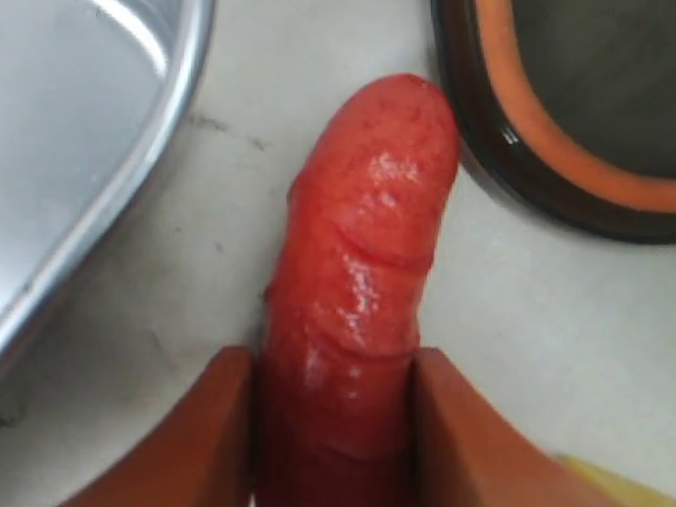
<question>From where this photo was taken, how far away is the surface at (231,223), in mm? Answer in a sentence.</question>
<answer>The distance between the lens and the surface at (231,223) is 124 millimeters.</answer>
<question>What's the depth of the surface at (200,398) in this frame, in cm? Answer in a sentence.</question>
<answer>Along the camera's viewing axis, the surface at (200,398) is 9.5 centimeters out.</answer>
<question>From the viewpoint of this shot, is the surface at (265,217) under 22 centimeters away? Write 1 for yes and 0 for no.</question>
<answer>1</answer>
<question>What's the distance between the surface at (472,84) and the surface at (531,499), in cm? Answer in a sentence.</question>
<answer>The surface at (531,499) lies at a distance from the surface at (472,84) of about 7.8 centimeters.</answer>
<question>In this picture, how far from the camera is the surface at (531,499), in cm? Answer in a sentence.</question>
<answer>In this image, the depth of the surface at (531,499) is roughly 7.0 centimeters.</answer>
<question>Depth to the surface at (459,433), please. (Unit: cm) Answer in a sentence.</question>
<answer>Relative to the camera, the surface at (459,433) sits at a depth of 8.4 centimeters.</answer>
